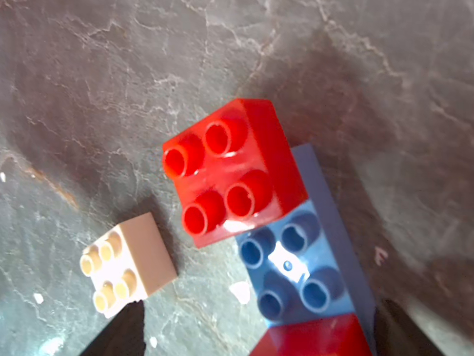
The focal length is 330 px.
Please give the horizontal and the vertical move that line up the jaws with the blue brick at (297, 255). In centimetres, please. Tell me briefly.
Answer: Approximately 1.2 centimeters to the right and 1.3 centimeters up.
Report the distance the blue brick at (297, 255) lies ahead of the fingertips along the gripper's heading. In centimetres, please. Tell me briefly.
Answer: About 1.2 centimeters along the axis.
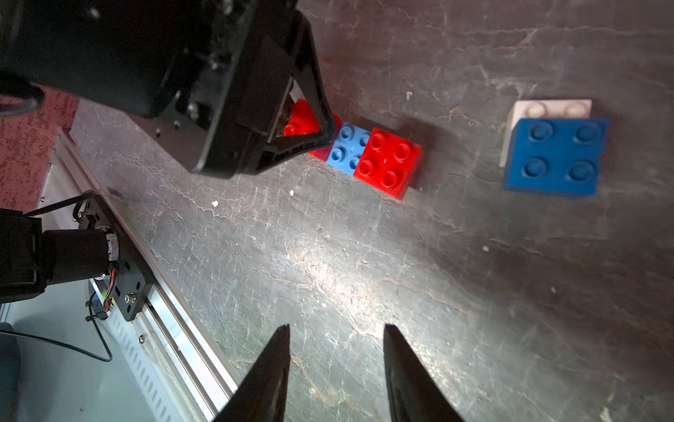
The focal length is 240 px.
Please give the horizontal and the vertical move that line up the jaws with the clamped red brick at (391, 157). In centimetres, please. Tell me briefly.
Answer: Approximately 3.5 centimeters to the right and 4.8 centimeters up.
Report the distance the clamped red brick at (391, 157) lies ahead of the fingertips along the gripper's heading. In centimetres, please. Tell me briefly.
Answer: About 7.9 centimeters along the axis.
